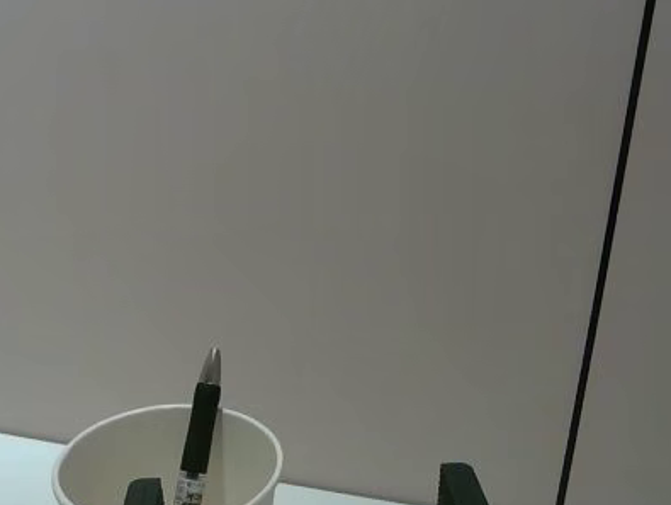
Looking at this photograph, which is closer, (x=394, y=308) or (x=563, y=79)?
(x=563, y=79)

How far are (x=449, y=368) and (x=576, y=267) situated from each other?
86 mm

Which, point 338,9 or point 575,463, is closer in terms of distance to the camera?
point 338,9

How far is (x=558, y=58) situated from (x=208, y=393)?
0.716 feet

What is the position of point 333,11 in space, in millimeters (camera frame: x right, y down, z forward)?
(-1, -117, 334)

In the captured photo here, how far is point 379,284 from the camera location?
1.210ft

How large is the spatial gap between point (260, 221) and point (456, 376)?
13.8 centimetres

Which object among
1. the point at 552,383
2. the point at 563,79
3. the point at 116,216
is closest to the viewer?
the point at 563,79

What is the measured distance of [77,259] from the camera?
0.41 meters

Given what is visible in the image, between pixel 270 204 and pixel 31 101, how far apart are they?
157 millimetres

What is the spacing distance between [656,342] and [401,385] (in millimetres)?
132

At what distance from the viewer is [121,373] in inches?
16.83

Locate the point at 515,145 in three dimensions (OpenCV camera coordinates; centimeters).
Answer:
(8.6, -5.1, 33.2)

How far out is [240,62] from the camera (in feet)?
1.15

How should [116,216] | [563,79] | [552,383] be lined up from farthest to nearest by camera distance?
[116,216] → [552,383] → [563,79]

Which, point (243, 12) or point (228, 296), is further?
point (228, 296)

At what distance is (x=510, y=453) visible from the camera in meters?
0.38

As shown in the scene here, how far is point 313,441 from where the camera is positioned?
409mm

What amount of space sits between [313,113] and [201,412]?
0.16 meters

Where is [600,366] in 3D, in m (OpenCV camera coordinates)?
(0.136, 0.059, 0.352)

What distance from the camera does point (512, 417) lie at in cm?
37.2

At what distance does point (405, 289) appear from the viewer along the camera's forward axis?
36.6 centimetres

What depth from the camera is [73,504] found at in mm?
247
